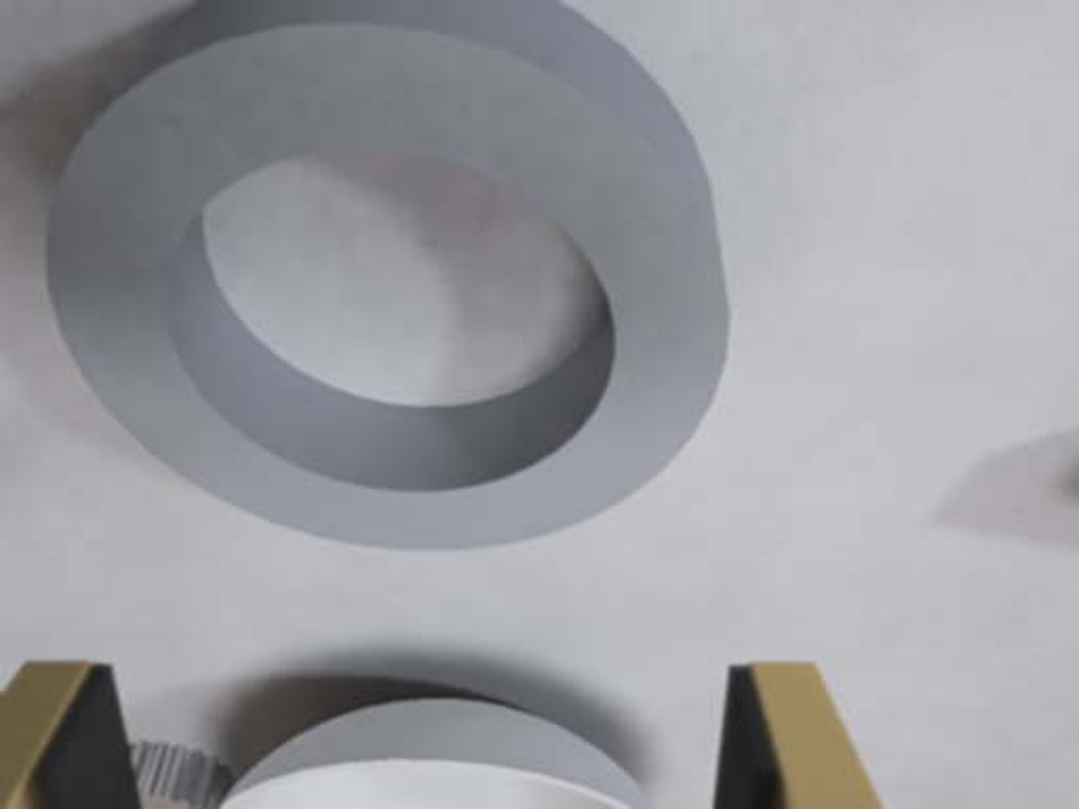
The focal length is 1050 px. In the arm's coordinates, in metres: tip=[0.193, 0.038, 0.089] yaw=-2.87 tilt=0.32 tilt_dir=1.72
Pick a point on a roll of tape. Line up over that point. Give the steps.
Roll of tape: at (433, 97)
Going straight down, the gripper lands at: (491, 197)
Error right in the picture: about -0.006 m
Error up in the picture: about 0.032 m
Picture right, in the arm's axes = (cos(yaw), sin(yaw)) = (cos(-2.87), sin(-2.87)) = (-0.963, -0.268)
Picture up, in the arm's axes = (-sin(yaw), cos(yaw)) = (0.268, -0.963)
Move = error right * picture right + error up * picture up = -0.006 * (-0.963, -0.268) + 0.032 * (0.268, -0.963) = (0.014, -0.029) m
Goal = tip + move = (0.193, 0.038) + (0.014, -0.029) = (0.207, 0.009) m
Distance to move = sqrt(0.014^2 + (-0.029)^2) = 0.032 m
Lined up before moving (within 0.02 m)? 0.032 >= 0.02, so no
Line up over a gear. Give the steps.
Gear: at (180, 776)
Going straight down, the gripper lands at: (491, 197)
Error right in the picture: about -0.100 m
Error up in the picture: about -0.211 m
Picture right, in the arm's axes = (cos(yaw), sin(yaw)) = (cos(-2.87), sin(-2.87)) = (-0.963, -0.268)
Picture up, in the arm's axes = (-sin(yaw), cos(yaw)) = (0.268, -0.963)
Move = error right * picture right + error up * picture up = -0.100 * (-0.963, -0.268) + (-0.211) * (0.268, -0.963) = (0.040, 0.230) m
Goal = tip + move = (0.193, 0.038) + (0.040, 0.230) = (0.233, 0.268) m
Distance to move = sqrt(0.040^2 + 0.230^2) = 0.233 m
Lined up before moving (within 0.02 m)? 0.233 >= 0.02, so no
